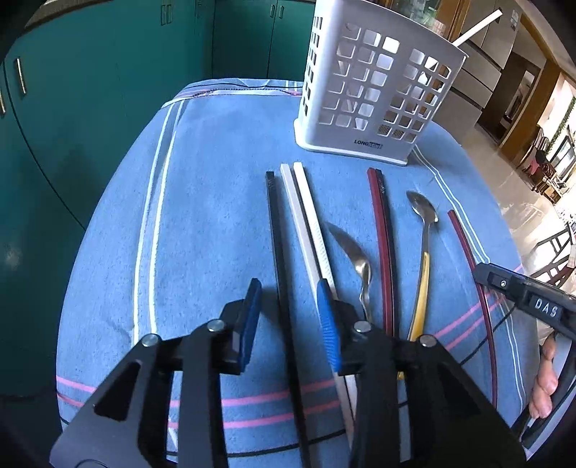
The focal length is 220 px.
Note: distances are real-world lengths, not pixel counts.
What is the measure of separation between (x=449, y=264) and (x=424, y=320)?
0.223 feet

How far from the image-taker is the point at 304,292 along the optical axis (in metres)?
0.136

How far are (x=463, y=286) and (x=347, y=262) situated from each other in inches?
4.87

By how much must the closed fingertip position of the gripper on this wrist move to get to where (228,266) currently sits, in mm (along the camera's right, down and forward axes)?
(-38, -11, 6)

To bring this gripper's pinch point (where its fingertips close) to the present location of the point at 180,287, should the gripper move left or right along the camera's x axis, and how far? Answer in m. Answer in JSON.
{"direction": "left", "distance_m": 0.067}

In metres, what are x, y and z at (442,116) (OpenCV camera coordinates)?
(1.331, -0.972, 1.384)

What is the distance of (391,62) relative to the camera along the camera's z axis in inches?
5.16

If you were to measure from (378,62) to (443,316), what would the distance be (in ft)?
0.703

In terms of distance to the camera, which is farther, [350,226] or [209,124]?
[209,124]

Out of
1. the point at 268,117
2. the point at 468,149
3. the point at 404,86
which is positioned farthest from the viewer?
the point at 468,149

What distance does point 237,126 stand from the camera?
0.730 ft

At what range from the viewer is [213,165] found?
186mm

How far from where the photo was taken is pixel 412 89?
151mm

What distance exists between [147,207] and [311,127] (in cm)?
16.4

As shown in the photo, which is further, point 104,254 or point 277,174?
point 277,174

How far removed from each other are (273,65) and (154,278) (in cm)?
172.6

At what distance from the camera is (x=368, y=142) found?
0.210 m

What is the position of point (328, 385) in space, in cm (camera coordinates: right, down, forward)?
(2.3, 9.0, 10.3)

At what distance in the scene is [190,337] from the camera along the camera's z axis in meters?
0.070

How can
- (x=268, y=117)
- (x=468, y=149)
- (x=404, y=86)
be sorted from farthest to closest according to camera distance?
(x=468, y=149)
(x=268, y=117)
(x=404, y=86)

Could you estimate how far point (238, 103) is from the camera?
249 mm

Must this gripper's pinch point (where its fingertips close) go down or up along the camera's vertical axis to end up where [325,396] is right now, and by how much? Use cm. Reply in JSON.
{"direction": "down", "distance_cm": 6.1}

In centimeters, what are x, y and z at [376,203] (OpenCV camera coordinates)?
(7.7, -2.2, 18.3)

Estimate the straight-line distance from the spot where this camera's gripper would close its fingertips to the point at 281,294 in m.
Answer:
0.007

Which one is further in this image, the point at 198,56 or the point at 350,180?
the point at 198,56

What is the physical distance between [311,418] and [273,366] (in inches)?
1.57

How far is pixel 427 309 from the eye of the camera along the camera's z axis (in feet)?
0.451
